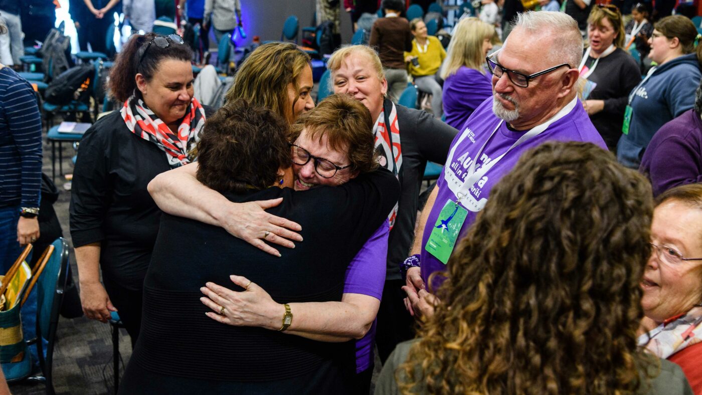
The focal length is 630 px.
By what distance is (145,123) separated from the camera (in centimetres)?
217

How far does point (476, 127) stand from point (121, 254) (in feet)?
4.24

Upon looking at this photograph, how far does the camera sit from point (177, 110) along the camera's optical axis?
7.53 feet

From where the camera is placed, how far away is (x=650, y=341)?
1.31 metres

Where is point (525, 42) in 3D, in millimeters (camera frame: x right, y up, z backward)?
(500, 444, -1804)

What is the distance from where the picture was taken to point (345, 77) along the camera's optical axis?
2299 millimetres

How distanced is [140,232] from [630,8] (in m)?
9.55

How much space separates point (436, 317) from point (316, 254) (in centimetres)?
49

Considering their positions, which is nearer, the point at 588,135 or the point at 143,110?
the point at 588,135

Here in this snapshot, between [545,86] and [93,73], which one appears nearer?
[545,86]

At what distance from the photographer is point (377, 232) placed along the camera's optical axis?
64.0 inches

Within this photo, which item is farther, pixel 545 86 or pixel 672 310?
pixel 545 86

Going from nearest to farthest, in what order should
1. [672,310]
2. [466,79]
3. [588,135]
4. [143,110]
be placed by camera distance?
[672,310] < [588,135] < [143,110] < [466,79]

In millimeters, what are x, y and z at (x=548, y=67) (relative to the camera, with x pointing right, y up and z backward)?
(561, 369, -1783)

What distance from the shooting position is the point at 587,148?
92cm

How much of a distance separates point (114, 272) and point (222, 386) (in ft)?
3.30

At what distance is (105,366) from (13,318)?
3.15 ft

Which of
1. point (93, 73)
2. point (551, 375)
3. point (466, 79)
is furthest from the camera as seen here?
point (93, 73)

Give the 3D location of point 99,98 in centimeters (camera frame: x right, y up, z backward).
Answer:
(-267, 105, -667)

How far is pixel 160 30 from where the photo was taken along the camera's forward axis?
712 cm

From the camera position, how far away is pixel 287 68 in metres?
2.01

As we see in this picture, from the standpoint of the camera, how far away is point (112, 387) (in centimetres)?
294

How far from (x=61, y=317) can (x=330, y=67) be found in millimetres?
2333
